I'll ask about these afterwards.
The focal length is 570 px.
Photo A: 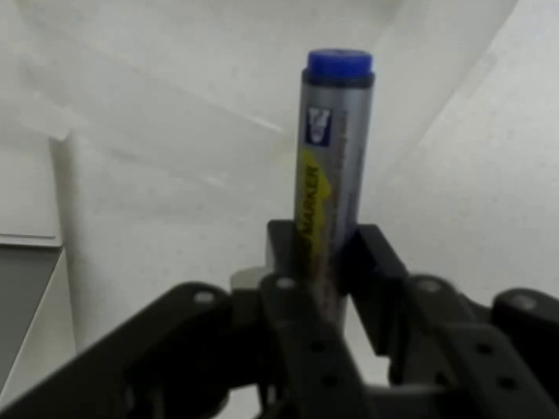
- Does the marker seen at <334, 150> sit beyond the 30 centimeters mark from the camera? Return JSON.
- {"estimate": false}
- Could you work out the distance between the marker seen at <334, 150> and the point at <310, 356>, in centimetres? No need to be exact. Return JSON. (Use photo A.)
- {"estimate_cm": 6}
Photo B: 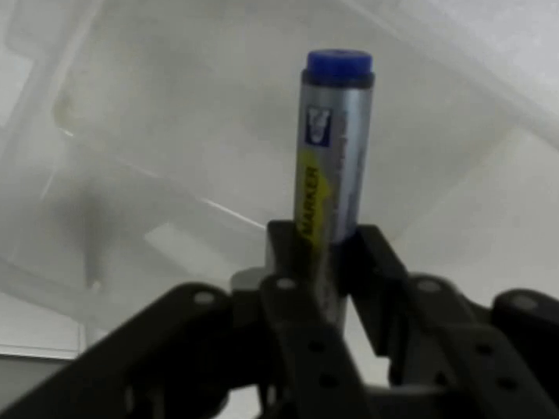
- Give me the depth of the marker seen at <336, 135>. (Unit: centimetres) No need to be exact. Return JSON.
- {"estimate_cm": 15}
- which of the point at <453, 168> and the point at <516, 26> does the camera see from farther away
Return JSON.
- {"estimate": "point at <453, 168>"}
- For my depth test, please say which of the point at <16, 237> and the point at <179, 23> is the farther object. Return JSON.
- {"estimate": "point at <16, 237>"}
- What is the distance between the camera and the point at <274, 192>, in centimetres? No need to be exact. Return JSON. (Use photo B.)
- {"estimate_cm": 24}
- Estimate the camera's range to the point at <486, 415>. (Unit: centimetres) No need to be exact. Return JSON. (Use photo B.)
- {"estimate_cm": 9}
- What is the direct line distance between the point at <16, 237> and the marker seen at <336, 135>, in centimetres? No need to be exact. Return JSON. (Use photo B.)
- {"estimate_cm": 15}
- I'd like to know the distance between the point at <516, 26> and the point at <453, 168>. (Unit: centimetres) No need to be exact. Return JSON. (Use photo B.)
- {"estimate_cm": 6}
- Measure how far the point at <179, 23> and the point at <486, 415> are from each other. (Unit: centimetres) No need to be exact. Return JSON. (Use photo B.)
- {"estimate_cm": 16}
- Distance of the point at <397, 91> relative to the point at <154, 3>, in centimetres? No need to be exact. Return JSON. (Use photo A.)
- {"estimate_cm": 12}
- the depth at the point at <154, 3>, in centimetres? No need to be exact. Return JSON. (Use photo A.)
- {"estimate_cm": 25}
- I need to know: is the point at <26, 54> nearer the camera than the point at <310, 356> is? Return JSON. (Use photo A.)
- {"estimate": false}
